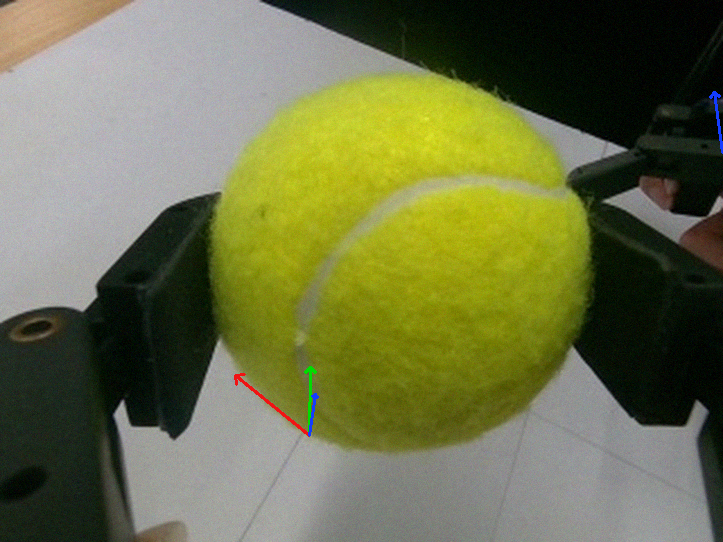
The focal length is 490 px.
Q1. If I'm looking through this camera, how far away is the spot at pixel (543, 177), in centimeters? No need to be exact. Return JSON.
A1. {"answer_cm": 6}

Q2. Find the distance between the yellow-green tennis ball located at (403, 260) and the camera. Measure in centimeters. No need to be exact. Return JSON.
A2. {"answer_cm": 6}

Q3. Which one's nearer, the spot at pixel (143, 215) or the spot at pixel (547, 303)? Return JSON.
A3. {"answer": "spot at pixel (547, 303)"}

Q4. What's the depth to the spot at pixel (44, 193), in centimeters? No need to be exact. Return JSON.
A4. {"answer_cm": 28}

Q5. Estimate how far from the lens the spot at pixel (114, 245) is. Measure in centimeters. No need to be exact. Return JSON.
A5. {"answer_cm": 26}

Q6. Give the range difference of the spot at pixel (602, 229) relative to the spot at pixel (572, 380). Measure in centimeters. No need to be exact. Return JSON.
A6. {"answer_cm": -17}

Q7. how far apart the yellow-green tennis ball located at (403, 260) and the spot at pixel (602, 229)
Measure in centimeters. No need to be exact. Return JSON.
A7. {"answer_cm": 5}

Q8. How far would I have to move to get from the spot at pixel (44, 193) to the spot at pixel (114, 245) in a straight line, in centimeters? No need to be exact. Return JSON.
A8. {"answer_cm": 6}

